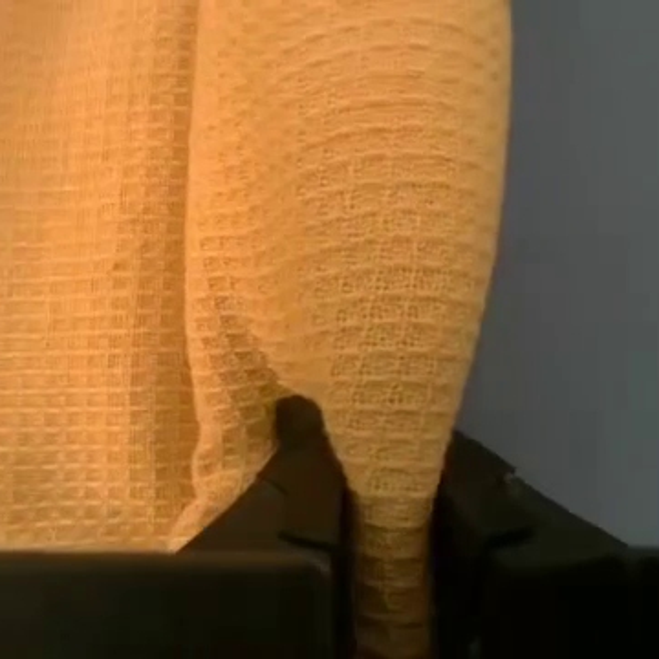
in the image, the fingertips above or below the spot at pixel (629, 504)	above
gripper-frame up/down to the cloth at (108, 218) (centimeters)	3.8 up
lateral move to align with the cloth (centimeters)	4.9 to the left
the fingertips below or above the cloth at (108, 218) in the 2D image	below
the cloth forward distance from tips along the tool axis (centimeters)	1.9
